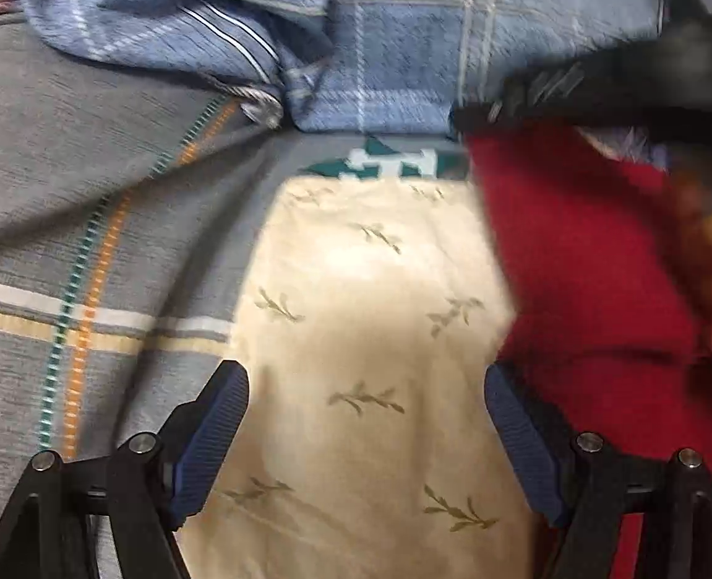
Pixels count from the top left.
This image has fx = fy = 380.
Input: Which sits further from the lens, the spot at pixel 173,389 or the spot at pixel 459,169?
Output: The spot at pixel 459,169.
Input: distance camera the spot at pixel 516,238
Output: Around 0.150 metres.
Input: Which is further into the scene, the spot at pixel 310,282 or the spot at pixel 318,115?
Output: The spot at pixel 318,115.
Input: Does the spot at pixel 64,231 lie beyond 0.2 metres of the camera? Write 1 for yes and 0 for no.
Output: 0
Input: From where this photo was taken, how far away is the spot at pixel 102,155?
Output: Around 0.130 metres.
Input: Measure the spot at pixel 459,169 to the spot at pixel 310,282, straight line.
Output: Around 0.129 metres.
